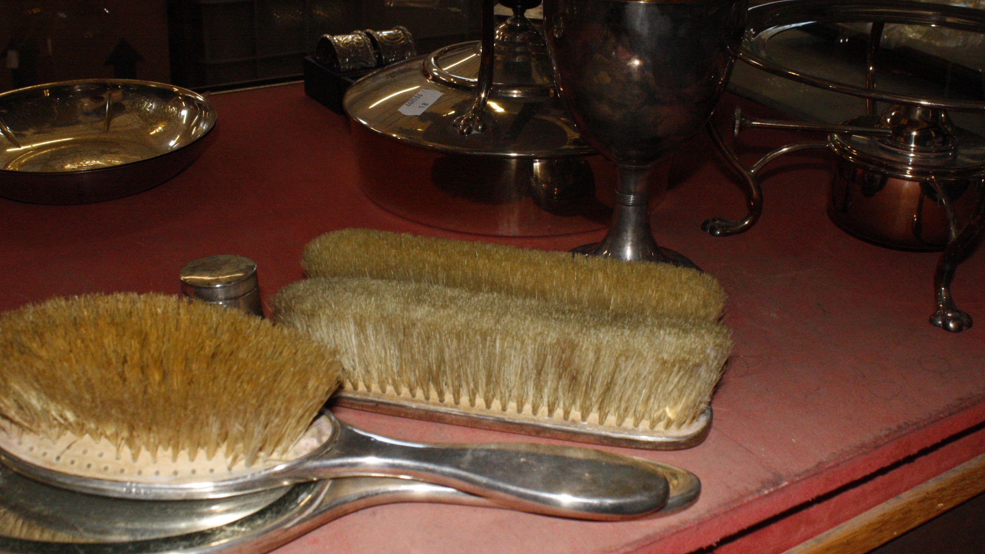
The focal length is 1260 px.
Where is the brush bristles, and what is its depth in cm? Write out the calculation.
Pixel: (510, 353)
Endpoints: (276, 317), (717, 380)
Size in pixels = √((717 − 276)² + (380 − 317)²) = 445 px
Actual size ≈ 18.1 cm
Distance from the camera = focal length × actual size ÷ size in pixels = 1260 × 18.1 ÷ 445 = 51.2 cm
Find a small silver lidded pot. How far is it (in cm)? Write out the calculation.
Pixel: (223, 283)
Endpoints: (179, 271), (260, 295)
Size in pixels = √((260 − 179)² + (295 − 271)²) = 84 px
Actual size ≈ 3.5 cm
Distance from the camera = focal length × actual size ÷ size in pixels = 1260 × 3.5 ÷ 84 = 52.5 cm
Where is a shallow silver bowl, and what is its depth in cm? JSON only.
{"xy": [76, 140], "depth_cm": 74.7}
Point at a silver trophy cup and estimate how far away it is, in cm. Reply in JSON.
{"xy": [641, 72], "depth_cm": 53.7}
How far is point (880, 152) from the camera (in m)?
0.653
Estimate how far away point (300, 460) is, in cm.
45.8
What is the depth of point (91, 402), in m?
0.452
